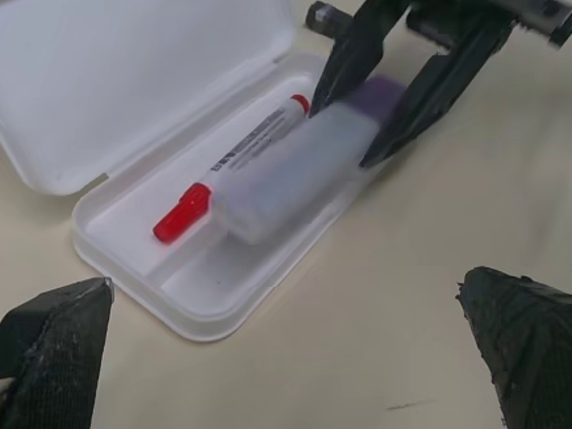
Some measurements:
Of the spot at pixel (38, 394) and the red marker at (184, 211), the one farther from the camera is the red marker at (184, 211).
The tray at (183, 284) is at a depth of 0.214 meters.
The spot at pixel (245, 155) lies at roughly 0.265 meters from the camera.
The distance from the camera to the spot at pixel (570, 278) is 0.260 meters.
